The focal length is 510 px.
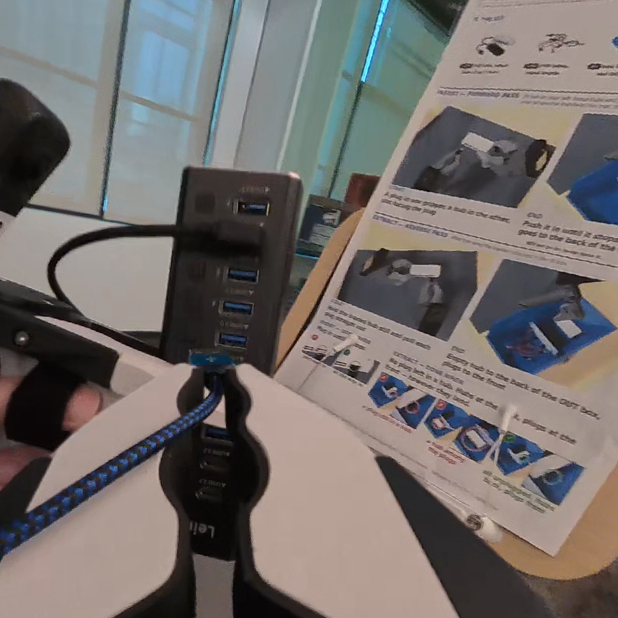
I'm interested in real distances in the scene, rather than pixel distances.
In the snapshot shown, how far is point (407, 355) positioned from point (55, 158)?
329 mm

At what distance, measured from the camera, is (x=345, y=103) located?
457.0 centimetres

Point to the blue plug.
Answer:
(210, 357)

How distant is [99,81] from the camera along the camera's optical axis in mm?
2986

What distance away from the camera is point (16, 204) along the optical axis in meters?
0.237

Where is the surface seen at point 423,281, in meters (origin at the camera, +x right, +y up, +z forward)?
(0.095, 0.018, 0.493)

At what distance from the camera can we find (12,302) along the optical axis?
198mm

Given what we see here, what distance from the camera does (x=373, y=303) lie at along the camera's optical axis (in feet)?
1.676

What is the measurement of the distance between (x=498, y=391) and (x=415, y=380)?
0.215ft

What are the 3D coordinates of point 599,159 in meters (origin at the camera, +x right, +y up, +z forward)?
(0.208, 0.102, 0.453)

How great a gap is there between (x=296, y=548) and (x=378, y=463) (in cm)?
2.6

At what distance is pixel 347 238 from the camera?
558mm

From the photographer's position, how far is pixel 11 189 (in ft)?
0.743

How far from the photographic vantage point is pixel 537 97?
1.631 feet
